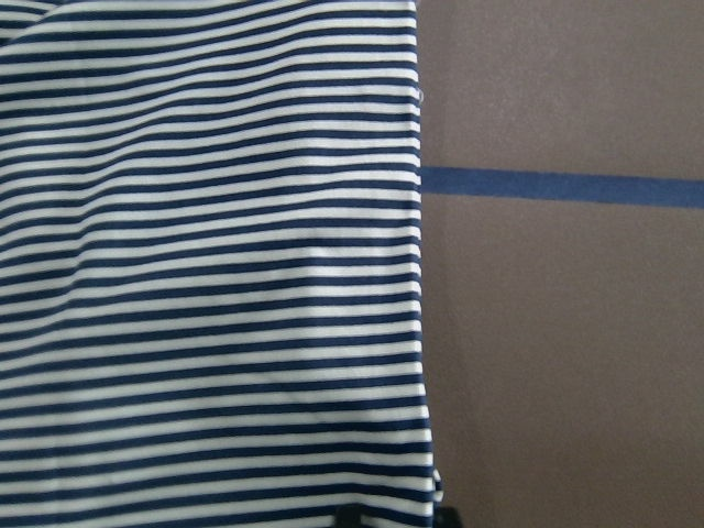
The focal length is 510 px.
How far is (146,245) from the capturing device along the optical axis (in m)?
0.176

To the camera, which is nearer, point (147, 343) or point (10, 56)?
point (147, 343)

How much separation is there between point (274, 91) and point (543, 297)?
0.394ft

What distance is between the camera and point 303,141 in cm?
17.9

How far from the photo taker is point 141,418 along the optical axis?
158mm

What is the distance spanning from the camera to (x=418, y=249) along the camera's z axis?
0.169 meters

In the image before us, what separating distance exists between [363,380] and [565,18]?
153mm

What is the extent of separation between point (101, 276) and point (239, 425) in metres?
0.068

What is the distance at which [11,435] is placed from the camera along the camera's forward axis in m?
0.156

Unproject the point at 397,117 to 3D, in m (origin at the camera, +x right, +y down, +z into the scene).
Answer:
(0.016, -0.051, 0.179)

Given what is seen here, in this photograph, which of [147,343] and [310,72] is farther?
[310,72]

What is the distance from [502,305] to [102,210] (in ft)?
0.463

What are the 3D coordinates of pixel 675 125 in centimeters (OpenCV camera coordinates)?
(11.3, -4.8, 17.8)

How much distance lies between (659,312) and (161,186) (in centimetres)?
17.5

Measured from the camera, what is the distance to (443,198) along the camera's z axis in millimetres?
178

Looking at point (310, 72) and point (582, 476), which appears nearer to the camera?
point (582, 476)

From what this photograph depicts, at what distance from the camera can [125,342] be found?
0.540 ft

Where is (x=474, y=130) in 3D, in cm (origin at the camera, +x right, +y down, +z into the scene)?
(4.3, -4.7, 18.3)

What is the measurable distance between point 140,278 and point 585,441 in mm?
153

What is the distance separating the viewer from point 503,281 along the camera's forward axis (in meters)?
0.170

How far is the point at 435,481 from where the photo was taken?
0.150 m
